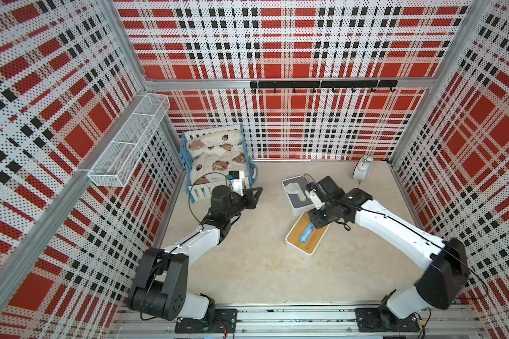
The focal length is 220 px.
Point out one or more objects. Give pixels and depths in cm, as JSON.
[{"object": "white wire mesh shelf", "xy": [114, 169], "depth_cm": 69.4}, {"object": "white soap dispenser bottle", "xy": [363, 168], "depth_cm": 104.7}]
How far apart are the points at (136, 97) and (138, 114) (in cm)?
12.2
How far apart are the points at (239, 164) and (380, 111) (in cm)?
71.9
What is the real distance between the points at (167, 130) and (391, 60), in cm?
102.1
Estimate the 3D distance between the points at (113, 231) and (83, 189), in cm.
21.5
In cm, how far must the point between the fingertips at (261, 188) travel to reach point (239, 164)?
29.7
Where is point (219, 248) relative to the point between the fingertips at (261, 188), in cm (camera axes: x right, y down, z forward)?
-17.5, 24.9, 5.6
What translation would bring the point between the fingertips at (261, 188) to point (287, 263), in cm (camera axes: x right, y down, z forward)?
10.3, 30.0, 2.9
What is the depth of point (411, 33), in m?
0.795
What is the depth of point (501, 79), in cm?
66.8
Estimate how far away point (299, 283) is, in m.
0.838
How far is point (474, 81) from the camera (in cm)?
75.7
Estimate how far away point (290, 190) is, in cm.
101.0
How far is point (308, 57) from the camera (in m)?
0.855
